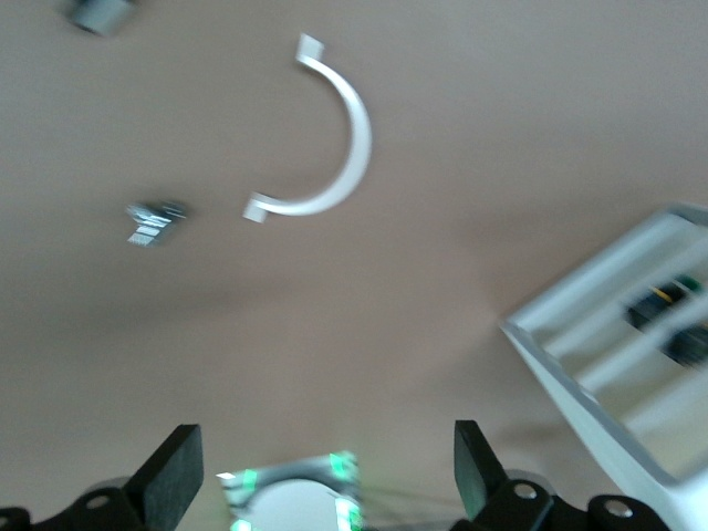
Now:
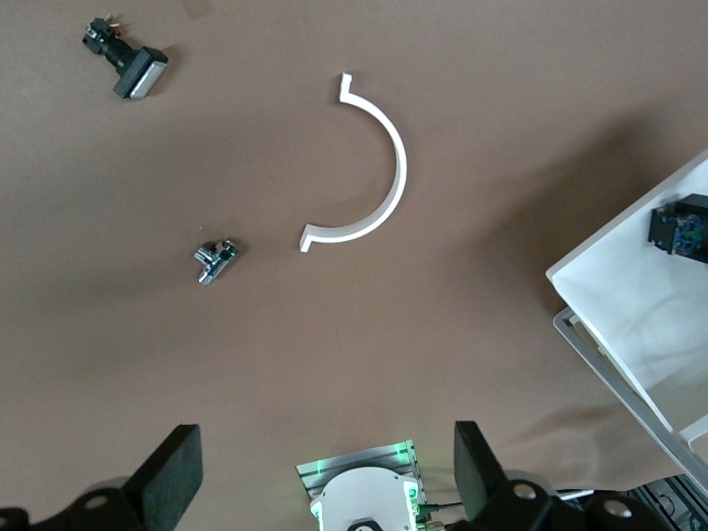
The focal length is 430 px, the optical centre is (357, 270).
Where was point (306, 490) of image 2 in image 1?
[229, 507]
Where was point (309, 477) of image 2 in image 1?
[232, 490]
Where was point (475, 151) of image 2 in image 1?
[432, 137]
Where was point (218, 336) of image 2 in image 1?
[149, 310]
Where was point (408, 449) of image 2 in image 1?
[348, 464]
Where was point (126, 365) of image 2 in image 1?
[38, 336]
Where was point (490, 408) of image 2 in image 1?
[435, 420]
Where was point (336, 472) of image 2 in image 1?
[266, 486]
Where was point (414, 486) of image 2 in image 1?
[353, 507]
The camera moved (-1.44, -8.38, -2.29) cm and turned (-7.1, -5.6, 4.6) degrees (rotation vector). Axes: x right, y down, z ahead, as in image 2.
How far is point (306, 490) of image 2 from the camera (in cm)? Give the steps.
In image 1: (229, 507)
Lens distortion: small
With the camera's turn undone = (229, 507) rotated by (7.1, 5.6, -4.6) degrees = (295, 445)
Shift in y = 445 − 490 = -45 px
Pixels from centre = 445 − 270 = 175 px
Depth = (focal length × move down − pixels from centre × move ahead) ÷ shift = (430 × (-8.38) − 175 × (-2.29)) ÷ (-45) = (-3603.4 − (-400.75)) ÷ (-45) = -3202.65 ÷ (-45) = 71.2 cm
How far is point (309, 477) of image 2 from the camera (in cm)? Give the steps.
In image 1: (232, 490)
Lens distortion: small
With the camera's turn undone = (232, 490) rotated by (7.1, 5.6, -4.6) degrees = (296, 430)
Shift in y = 430 − 477 = -47 px
Pixels from centre = 430 − 270 = 160 px
Depth = (focal length × move down − pixels from centre × move ahead) ÷ shift = (430 × (-8.38) − 160 × (-2.29)) ÷ (-47) = (-3603.4 − (-366.4)) ÷ (-47) = -3237 ÷ (-47) = 68.9 cm
